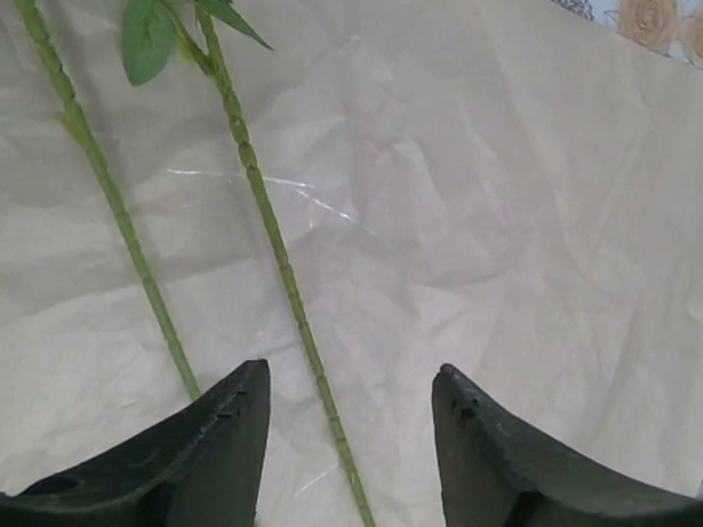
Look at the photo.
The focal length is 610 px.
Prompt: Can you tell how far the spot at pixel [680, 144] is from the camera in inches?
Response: 12.7 in

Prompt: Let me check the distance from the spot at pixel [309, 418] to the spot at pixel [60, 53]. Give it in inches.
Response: 6.9 in

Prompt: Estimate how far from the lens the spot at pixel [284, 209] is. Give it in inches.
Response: 9.9 in

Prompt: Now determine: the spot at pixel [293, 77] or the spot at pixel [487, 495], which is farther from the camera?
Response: the spot at pixel [293, 77]

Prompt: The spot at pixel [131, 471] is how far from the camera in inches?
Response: 3.1 in

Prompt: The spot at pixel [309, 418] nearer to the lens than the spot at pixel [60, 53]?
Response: no

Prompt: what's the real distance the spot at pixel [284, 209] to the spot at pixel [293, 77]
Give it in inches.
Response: 2.0 in

